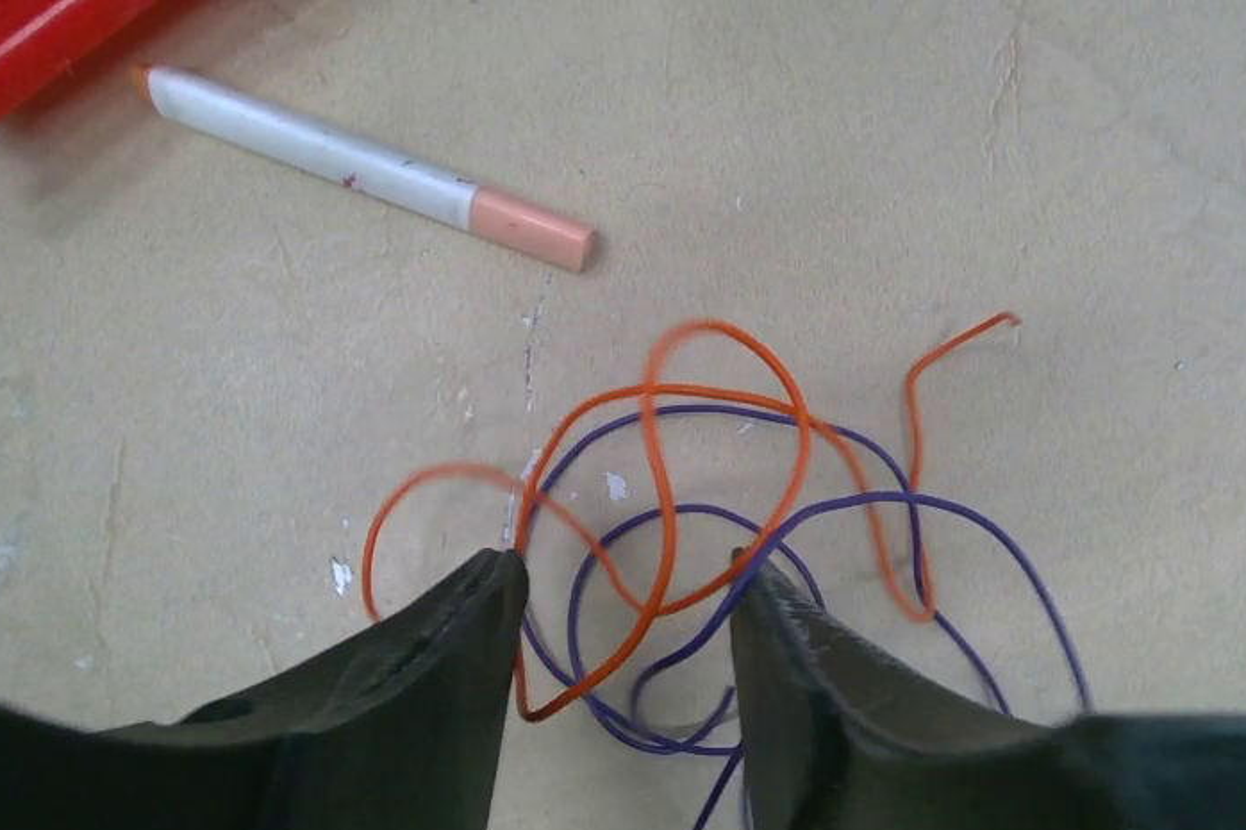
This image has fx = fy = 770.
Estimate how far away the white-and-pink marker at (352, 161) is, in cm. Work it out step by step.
Real size ≈ 12.4 cm
Opposite edges: (134, 80), (593, 251)
Size in pixels = √((593 - 134)² + (251 - 80)²) = 490 px
Distance = focal length × real size / size in pixels = 770 × 12.4 / 490 = 19.5 cm
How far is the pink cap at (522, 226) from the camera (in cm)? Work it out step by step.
Real size ≈ 3.2 cm
Opposite edges: (471, 207), (591, 252)
Size in pixels = √((591 - 471)² + (252 - 207)²) = 128 px
Distance = focal length × real size / size in pixels = 770 × 3.2 / 128 = 19.2 cm
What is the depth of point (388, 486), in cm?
19.2
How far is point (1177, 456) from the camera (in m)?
0.201
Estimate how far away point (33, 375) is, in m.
0.191
